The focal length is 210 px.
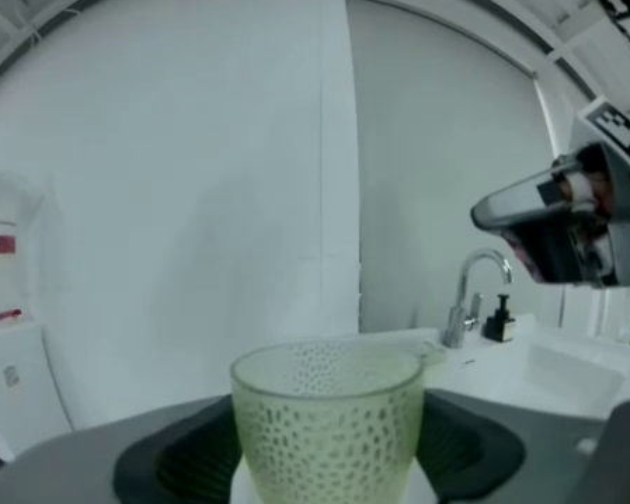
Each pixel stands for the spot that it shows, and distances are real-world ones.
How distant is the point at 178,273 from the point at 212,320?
0.142m

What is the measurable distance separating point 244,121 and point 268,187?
20.1cm

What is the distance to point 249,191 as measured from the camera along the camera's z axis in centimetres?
49.6

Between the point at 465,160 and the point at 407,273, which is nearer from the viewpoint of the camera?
the point at 407,273

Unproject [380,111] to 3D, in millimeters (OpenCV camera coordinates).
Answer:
(241, -531, 728)

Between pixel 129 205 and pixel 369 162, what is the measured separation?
2.383 feet

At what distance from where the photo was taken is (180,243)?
46.6cm

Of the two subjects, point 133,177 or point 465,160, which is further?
point 465,160

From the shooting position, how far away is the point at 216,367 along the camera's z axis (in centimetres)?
44.4

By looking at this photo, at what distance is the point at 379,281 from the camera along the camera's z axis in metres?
0.675

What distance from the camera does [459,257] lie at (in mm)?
721

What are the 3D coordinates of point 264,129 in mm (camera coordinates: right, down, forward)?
(-126, -315, 515)

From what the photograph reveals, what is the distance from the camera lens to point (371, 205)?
27.12 inches

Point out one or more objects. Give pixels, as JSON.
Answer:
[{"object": "cup", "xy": [326, 441]}]

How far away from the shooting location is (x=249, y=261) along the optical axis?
0.481 m

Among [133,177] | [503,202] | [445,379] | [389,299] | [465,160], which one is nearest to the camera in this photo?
[503,202]

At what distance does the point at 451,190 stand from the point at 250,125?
0.722 metres

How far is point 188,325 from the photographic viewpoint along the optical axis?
1.468 feet
